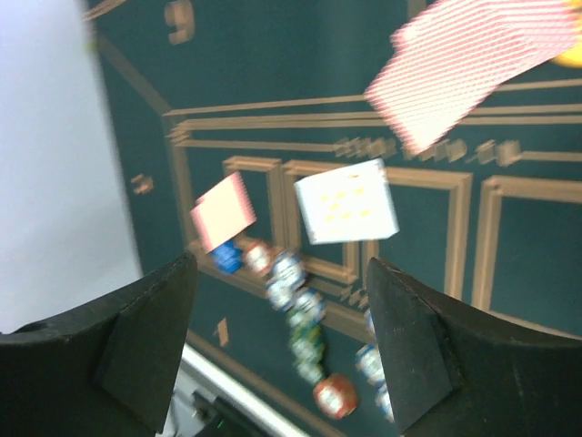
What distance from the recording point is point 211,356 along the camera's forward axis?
0.593 metres

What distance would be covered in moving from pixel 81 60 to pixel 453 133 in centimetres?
64.7

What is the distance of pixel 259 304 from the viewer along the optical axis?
0.454 m

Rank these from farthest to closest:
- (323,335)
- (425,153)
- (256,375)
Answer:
(256,375)
(323,335)
(425,153)

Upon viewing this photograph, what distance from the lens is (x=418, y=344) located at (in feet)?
0.302

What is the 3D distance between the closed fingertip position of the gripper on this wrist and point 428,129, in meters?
0.165

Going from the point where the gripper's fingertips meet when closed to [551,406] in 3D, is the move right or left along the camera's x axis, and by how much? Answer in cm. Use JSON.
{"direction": "right", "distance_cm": 4.1}

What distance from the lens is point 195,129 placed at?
449 millimetres

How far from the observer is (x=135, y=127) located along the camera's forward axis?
1.839ft

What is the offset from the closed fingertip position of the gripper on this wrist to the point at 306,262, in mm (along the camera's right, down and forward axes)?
(22, 28, 225)

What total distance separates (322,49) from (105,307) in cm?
27.0

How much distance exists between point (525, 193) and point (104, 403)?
0.243 m

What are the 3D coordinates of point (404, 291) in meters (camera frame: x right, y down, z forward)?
(0.033, 0.021, 0.103)

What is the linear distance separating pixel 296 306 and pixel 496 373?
0.348 metres

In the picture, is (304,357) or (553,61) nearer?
(553,61)

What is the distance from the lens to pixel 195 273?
15.0 cm

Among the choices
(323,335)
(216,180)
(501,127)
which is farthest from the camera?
(216,180)

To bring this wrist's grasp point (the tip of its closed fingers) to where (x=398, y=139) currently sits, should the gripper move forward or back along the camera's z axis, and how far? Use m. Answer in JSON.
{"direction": "forward", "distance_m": 0.119}

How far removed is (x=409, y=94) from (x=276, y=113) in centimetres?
13.5

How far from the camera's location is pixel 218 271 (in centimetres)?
50.2

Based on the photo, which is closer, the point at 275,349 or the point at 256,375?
the point at 275,349

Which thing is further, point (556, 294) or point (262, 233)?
point (262, 233)

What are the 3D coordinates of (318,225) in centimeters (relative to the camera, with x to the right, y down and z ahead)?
(2.9, 0.8, 34.8)

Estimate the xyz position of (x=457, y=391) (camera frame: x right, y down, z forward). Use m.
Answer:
(0.034, 0.035, 0.071)

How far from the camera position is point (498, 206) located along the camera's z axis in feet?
0.765

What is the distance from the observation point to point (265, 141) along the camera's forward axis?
36.7 centimetres

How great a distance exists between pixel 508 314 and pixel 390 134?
0.153m
